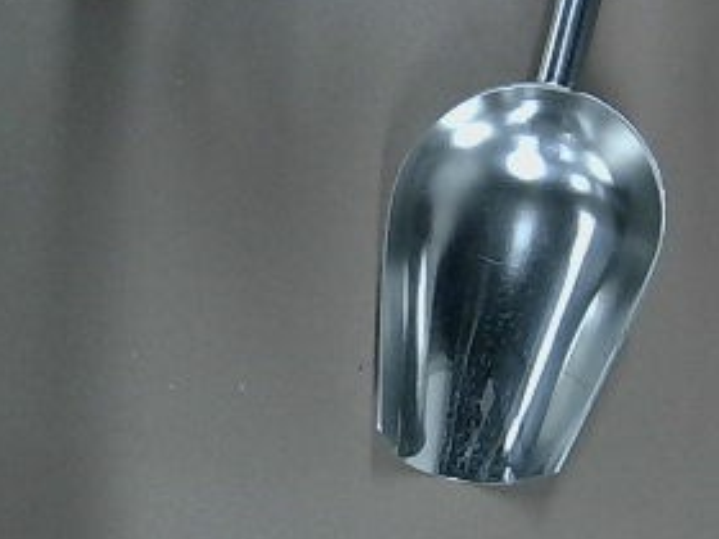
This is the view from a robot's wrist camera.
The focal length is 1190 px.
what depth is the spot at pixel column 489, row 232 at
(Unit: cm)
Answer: Around 44.1 cm.
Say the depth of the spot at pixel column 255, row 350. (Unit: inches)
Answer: Around 17.9 in.
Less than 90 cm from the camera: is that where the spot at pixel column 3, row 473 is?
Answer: Yes.
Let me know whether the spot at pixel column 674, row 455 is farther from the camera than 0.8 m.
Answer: No.
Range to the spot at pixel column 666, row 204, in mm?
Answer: Around 476 mm.
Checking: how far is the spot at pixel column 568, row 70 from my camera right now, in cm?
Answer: Around 44.0 cm.
